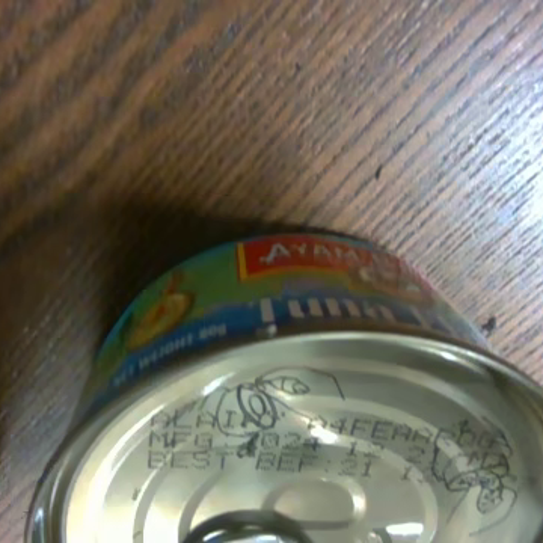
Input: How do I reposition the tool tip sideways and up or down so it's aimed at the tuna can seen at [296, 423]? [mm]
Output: Shift it 6 mm right and 28 mm up.
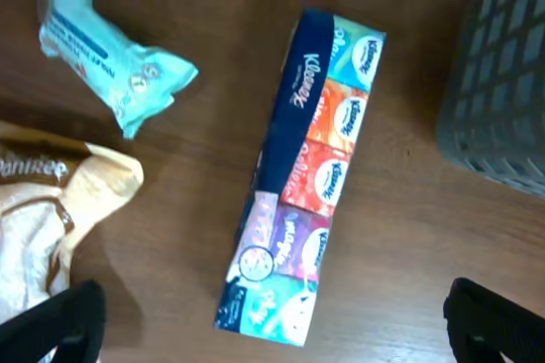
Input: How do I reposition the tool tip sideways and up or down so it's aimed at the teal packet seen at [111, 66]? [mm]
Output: Shift it 129 mm left and 44 mm up.
